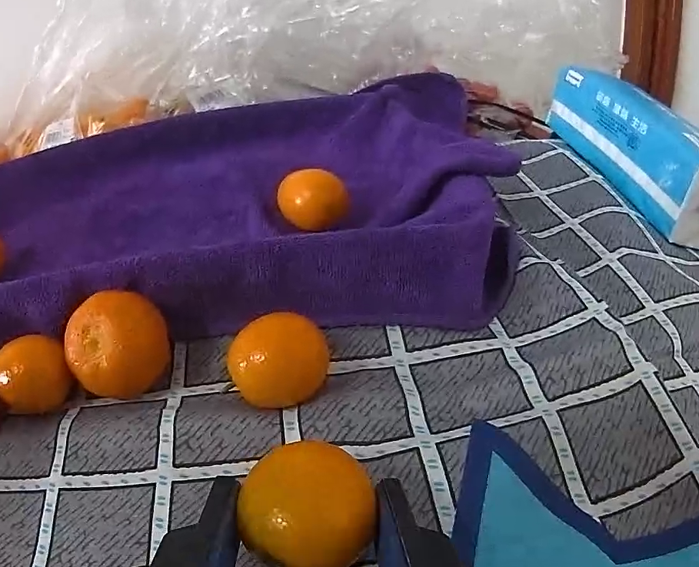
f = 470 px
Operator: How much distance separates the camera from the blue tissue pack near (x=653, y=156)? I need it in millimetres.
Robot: 231
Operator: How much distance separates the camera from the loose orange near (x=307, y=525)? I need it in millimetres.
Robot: 88
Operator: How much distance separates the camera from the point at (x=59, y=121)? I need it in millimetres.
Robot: 375
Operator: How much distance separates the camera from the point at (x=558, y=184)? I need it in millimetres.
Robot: 275
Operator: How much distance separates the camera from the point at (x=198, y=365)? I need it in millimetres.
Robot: 172
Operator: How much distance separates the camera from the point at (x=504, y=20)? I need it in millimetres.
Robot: 392
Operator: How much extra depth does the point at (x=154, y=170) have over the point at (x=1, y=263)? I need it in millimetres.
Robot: 98
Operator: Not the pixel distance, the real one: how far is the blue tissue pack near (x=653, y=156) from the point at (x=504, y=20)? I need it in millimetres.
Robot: 241
